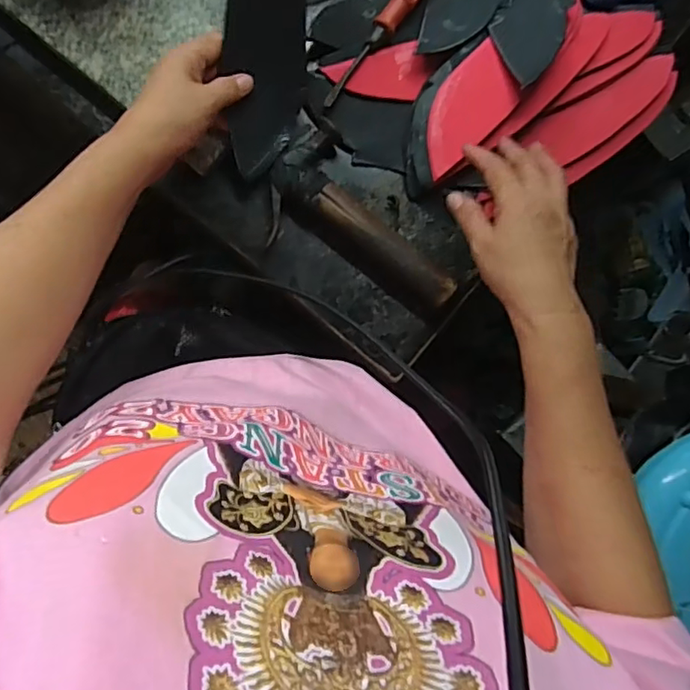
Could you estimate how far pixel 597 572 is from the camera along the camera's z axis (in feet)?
1.129

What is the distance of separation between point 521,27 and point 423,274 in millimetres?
223

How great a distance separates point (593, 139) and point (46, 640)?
52.2cm

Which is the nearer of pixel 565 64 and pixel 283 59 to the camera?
pixel 283 59

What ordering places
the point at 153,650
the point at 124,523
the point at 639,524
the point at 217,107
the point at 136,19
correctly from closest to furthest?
the point at 153,650
the point at 124,523
the point at 639,524
the point at 217,107
the point at 136,19

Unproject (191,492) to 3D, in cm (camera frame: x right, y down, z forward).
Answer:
(-6.4, 6.1, 24.0)

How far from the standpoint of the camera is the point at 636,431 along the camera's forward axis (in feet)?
2.169

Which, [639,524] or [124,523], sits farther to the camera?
[639,524]

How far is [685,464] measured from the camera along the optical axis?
1.990 ft

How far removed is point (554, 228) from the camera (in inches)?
16.23

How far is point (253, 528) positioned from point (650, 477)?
507 mm

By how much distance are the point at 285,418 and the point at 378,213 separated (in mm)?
236

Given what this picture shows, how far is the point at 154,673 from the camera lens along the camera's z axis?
16.8cm

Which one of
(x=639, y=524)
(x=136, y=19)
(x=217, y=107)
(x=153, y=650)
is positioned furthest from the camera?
(x=136, y=19)

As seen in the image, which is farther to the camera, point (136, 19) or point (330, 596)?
point (136, 19)

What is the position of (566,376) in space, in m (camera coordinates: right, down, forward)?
(0.142, 0.019, 0.385)

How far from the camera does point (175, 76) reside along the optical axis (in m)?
0.392

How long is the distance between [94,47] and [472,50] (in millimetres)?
318

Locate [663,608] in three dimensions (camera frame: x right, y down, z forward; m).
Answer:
(0.173, 0.143, 0.340)

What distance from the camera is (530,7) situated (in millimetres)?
476

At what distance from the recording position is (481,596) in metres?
0.241

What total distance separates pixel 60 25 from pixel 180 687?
490 mm

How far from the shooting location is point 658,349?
101.4 centimetres
